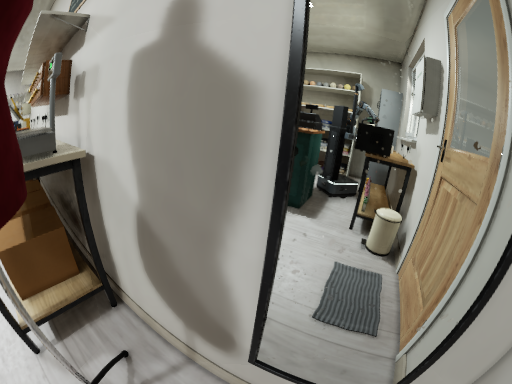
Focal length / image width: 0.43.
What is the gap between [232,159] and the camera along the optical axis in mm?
387

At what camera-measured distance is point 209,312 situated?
1.863ft

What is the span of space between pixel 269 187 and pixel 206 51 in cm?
28.5

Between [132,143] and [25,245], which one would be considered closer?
[132,143]

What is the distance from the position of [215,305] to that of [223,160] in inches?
15.68

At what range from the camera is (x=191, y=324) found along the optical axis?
65.6cm

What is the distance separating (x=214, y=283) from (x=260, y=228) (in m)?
0.228

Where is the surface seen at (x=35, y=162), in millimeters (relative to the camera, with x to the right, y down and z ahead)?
(-775, -104, 489)

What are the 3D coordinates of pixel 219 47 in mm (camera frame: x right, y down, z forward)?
(-67, -264, 338)

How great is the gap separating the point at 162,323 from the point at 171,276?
416 millimetres

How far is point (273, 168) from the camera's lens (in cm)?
35.3

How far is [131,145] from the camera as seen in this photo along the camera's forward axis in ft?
1.781

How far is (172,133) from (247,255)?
0.305 meters

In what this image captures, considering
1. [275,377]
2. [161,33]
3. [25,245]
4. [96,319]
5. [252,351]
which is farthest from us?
[96,319]

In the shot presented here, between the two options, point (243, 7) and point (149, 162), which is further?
point (149, 162)

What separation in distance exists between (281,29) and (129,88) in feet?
1.473

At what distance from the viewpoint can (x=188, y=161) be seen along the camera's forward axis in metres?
0.442

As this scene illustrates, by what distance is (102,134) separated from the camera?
0.633 m

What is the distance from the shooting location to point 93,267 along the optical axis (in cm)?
117.4

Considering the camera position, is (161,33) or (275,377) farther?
(275,377)

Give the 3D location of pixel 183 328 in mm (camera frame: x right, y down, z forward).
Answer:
(-280, 527, 705)

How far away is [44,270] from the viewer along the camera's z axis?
67.3 cm

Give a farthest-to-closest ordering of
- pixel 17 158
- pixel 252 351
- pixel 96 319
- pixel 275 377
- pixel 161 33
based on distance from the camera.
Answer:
pixel 96 319 > pixel 275 377 > pixel 252 351 > pixel 161 33 > pixel 17 158
